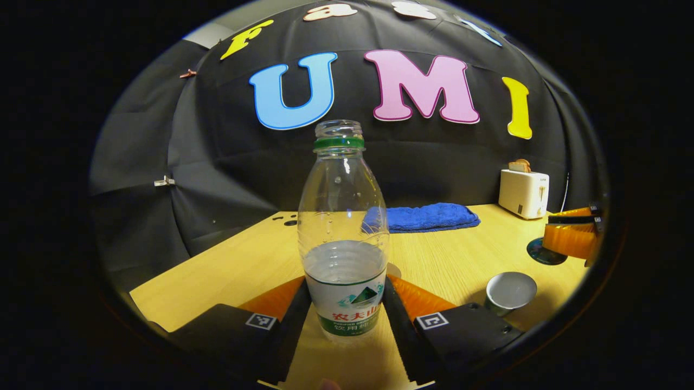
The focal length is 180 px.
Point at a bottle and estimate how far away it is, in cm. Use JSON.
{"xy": [340, 218], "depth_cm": 9.0}
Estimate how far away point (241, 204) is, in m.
0.639
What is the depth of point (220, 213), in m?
0.612
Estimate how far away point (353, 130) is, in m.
0.093
